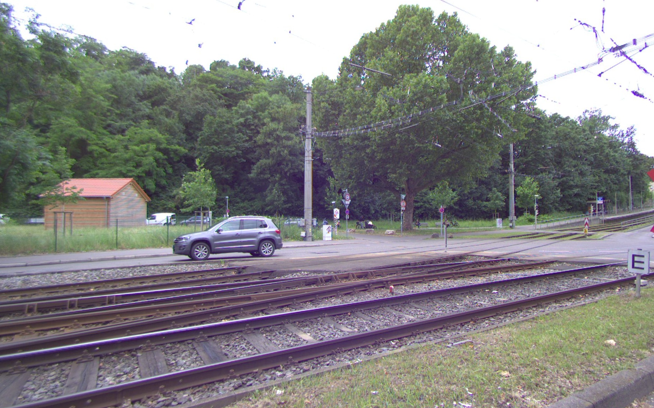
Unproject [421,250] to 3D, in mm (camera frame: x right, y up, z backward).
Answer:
(4167, -1985, -15471)

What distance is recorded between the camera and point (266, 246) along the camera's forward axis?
14.7 metres

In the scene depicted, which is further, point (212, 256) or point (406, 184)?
point (406, 184)

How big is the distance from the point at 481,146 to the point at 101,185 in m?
36.2

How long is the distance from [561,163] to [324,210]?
41.8 meters

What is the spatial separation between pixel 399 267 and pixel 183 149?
4902cm

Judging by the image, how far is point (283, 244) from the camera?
49.2ft

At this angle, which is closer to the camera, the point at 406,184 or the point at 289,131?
the point at 406,184

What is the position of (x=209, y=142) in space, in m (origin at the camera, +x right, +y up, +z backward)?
(-18.98, 9.51, -57.06)

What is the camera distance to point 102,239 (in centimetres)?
1951

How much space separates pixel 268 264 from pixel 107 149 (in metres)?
50.3

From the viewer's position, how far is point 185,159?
2288 inches

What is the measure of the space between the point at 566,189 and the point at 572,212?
3993 mm

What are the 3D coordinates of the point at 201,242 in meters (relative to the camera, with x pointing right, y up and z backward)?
(-4.84, -1.41, -13.63)

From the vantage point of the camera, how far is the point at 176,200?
2038 inches

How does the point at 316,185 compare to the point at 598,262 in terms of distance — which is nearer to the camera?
the point at 598,262

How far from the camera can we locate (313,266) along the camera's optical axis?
34.4 feet

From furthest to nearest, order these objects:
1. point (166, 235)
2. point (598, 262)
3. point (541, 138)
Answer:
1. point (541, 138)
2. point (166, 235)
3. point (598, 262)

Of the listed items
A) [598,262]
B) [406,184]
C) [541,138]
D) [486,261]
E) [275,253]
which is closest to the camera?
[598,262]

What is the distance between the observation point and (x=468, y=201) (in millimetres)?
59228

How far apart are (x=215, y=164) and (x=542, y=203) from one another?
170 feet

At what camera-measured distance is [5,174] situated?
1609 cm

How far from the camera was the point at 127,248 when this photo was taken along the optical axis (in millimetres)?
18120
